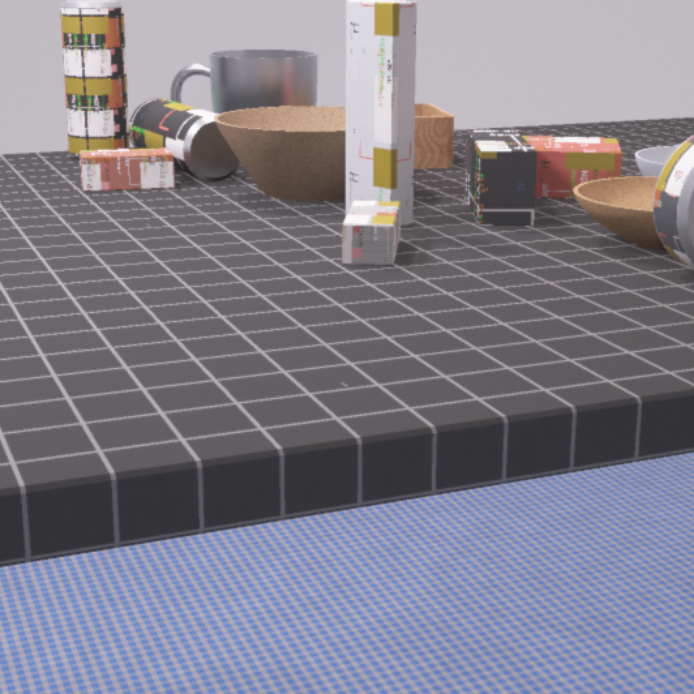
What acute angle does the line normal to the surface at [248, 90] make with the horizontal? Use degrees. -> Approx. 2°
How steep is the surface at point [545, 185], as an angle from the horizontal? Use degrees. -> Approx. 90°
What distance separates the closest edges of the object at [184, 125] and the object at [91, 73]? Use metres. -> Approx. 0.009 m
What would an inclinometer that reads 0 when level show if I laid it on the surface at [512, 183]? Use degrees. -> Approx. 90°
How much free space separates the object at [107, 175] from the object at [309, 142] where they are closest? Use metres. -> Approx. 0.045 m
